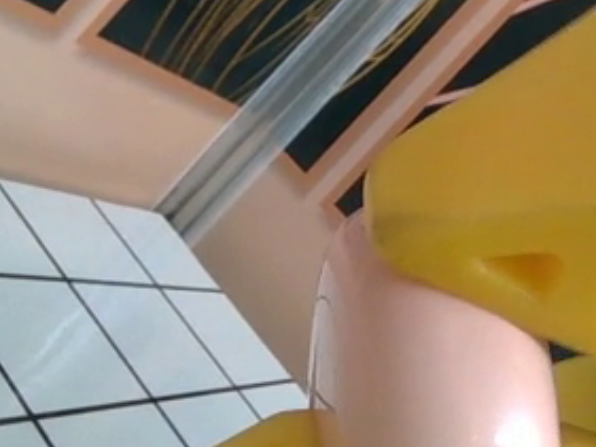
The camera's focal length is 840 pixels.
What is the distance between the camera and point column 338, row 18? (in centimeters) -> 77.8 centimeters
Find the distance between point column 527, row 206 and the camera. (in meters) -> 0.065 meters
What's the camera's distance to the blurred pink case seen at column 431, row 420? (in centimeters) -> 7.0 centimeters
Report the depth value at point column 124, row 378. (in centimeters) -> 52.4 centimeters
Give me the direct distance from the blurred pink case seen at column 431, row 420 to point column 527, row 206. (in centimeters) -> 1.9 centimeters
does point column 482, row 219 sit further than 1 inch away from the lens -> yes
